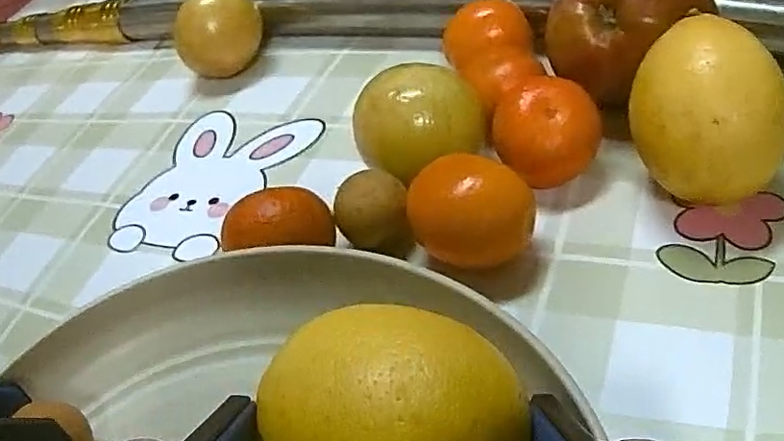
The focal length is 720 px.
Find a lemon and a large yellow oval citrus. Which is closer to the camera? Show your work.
Lemon: pixel (395, 424), depth ≈ 11.9 cm
Large yellow oval citrus: pixel (710, 108), depth ≈ 19.7 cm
Compare the depths: 11.9 < 19.7
Closer to the camera: lemon
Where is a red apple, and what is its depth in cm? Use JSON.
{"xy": [619, 4], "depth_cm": 23.8}
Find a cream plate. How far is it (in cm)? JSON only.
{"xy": [155, 355], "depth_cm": 21.9}
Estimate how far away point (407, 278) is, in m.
0.196
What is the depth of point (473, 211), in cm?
21.5
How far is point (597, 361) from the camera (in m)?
0.198
